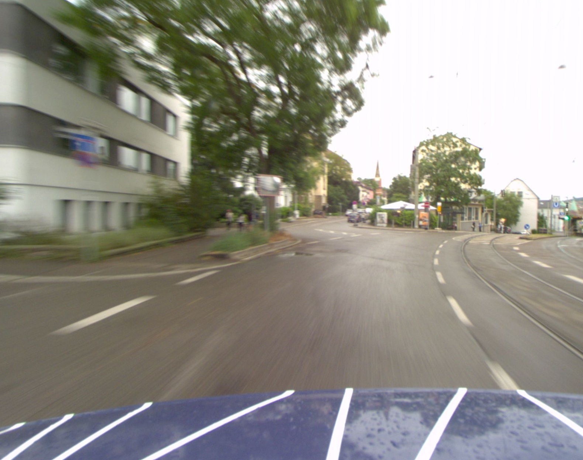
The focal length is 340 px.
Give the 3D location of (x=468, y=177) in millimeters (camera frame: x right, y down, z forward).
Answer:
(24185, -7129, 41919)

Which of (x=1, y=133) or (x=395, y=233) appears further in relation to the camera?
(x=395, y=233)

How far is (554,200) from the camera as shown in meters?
34.5

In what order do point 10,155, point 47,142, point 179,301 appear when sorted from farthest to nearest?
point 47,142, point 10,155, point 179,301

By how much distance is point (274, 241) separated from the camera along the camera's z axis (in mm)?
15670

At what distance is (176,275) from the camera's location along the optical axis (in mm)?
9245

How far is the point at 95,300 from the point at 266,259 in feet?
19.4

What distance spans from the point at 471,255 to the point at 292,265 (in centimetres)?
722

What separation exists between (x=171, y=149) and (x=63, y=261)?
1707 centimetres

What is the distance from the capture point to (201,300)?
6755 mm

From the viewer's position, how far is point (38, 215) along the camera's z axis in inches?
548

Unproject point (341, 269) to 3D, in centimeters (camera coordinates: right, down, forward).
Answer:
(155, 116, 990)

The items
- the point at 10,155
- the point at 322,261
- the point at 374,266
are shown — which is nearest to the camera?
the point at 374,266

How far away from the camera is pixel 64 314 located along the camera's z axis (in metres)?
6.00

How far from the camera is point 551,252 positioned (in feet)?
44.3

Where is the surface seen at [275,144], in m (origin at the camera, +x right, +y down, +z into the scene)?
(-0.56, -3.72, 14.89)

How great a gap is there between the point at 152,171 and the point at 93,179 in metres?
6.08

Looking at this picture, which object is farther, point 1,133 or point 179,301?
point 1,133

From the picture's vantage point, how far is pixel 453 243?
16480 mm

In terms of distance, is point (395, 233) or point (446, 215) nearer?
point (395, 233)

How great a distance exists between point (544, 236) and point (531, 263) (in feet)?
54.8

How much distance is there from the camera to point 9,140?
13061 millimetres

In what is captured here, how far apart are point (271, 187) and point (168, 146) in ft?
41.6
